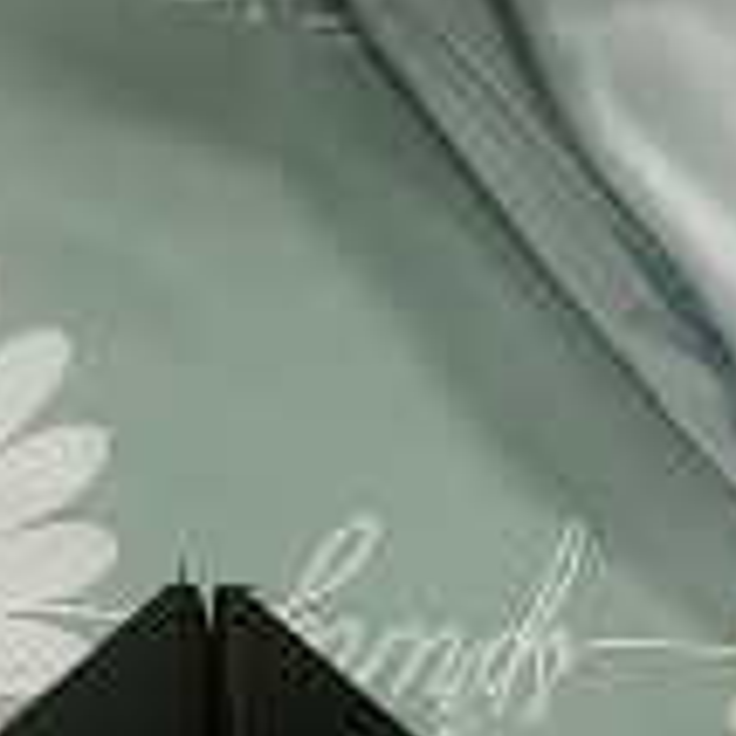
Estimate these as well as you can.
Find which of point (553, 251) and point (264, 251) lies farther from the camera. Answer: point (553, 251)
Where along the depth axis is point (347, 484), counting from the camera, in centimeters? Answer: 32.8
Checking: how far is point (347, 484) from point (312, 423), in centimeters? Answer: 1.6
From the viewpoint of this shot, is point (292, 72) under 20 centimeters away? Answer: No
